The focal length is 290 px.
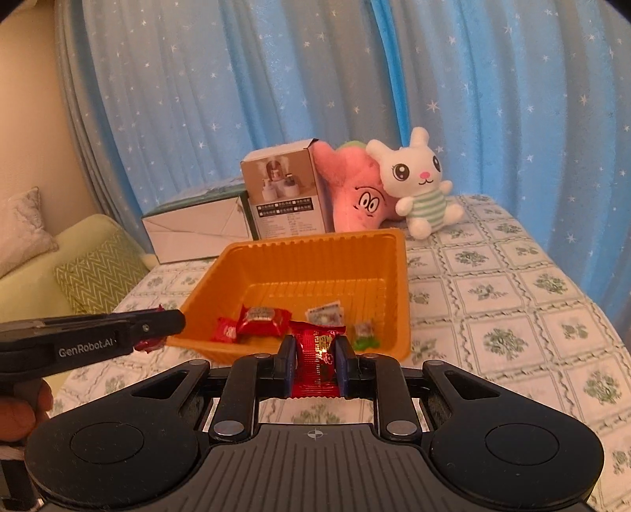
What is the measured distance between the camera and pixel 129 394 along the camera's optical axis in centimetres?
6.2

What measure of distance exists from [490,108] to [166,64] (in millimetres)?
1020

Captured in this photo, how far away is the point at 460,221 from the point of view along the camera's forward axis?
52.4 centimetres

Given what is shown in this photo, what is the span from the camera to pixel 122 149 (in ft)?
3.47

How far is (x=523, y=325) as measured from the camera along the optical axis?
283 mm

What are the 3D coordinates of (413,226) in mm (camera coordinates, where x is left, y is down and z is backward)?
(-168, -78, -477)

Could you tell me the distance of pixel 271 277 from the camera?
0.46 meters

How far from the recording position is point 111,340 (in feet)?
0.40

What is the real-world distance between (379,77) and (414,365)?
59.3cm

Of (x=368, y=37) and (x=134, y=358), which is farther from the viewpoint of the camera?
(x=368, y=37)

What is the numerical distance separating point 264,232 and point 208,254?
137mm

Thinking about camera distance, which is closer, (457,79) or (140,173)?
(457,79)

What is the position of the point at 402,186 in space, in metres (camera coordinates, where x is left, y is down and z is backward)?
(-0.147, -0.144, -0.466)

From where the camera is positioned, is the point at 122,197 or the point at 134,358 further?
the point at 122,197

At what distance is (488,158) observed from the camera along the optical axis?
602 mm

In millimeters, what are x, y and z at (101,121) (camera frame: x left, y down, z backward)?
(1030, -732, -1010)

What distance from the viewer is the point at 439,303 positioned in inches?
13.85

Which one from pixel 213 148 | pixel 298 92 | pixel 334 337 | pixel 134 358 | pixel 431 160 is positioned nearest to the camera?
pixel 334 337

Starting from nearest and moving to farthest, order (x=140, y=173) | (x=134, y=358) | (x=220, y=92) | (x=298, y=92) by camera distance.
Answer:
1. (x=134, y=358)
2. (x=298, y=92)
3. (x=220, y=92)
4. (x=140, y=173)

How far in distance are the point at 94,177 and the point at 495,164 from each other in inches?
69.22

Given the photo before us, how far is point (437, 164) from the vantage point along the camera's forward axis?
460 mm

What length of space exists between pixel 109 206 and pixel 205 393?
167.3 cm

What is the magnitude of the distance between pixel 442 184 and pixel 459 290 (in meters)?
0.22
